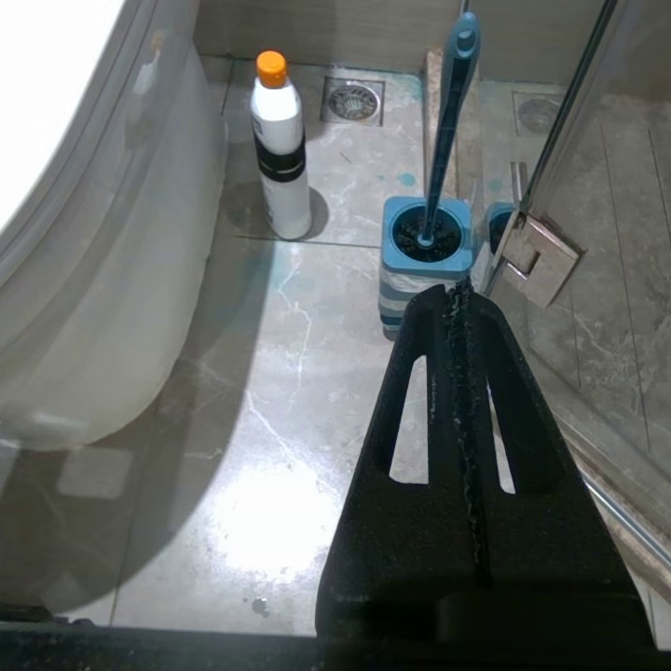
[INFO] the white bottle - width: 0.053 m
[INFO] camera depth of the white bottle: 0.645 m
